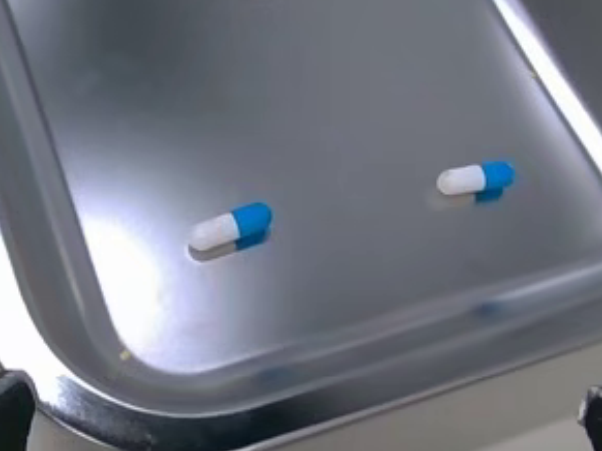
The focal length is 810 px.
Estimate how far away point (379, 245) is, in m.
0.220
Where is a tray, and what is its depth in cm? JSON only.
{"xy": [152, 104], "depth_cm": 22.8}
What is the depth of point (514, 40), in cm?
26.0
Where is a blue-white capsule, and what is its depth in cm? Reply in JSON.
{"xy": [238, 228], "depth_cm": 20.9}
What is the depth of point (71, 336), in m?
0.190
